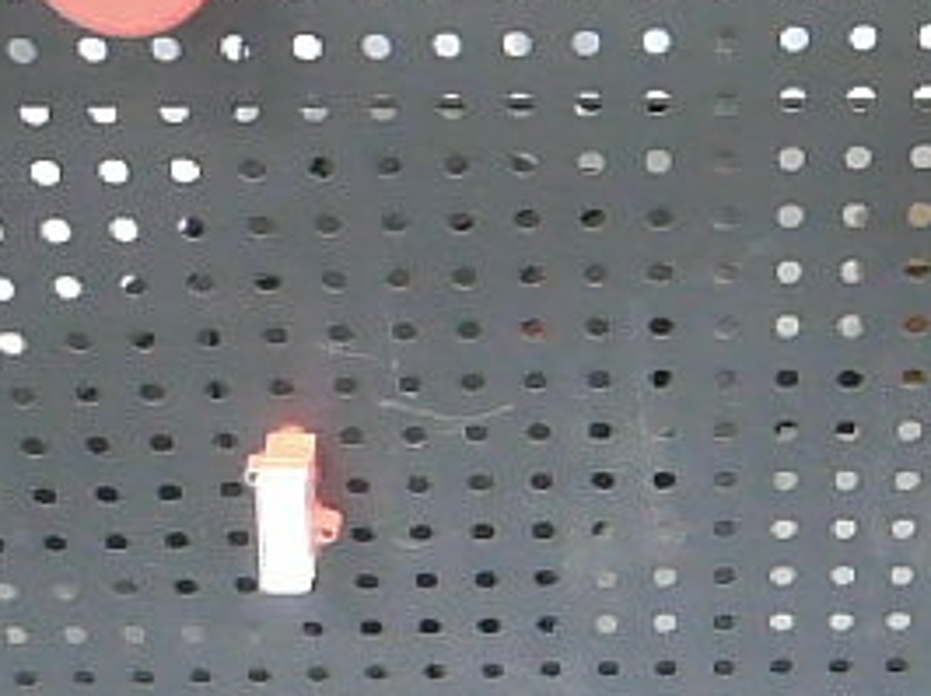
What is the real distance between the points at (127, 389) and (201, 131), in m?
0.079
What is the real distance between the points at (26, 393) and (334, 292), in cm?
8.6
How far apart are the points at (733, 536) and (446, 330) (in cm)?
9.7
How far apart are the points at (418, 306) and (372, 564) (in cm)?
8.3
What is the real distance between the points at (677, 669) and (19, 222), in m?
0.213
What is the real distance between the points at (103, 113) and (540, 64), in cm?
10.1
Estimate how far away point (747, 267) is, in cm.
42.0
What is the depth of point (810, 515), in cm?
45.2
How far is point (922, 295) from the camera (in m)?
0.424
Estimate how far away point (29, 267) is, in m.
0.415
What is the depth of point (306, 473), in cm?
42.9
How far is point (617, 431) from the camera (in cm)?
44.0
